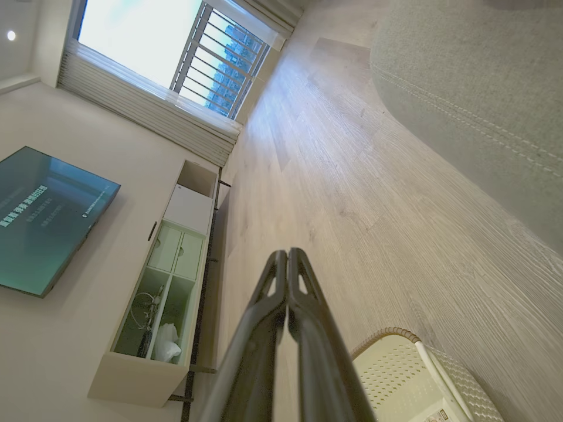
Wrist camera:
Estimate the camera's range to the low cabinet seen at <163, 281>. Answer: 1.64 meters
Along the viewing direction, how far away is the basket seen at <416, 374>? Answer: 0.48 meters
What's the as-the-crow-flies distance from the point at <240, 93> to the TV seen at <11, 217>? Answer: 2.79 meters
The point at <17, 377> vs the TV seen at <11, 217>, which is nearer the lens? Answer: the point at <17, 377>
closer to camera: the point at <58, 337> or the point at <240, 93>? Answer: the point at <58, 337>
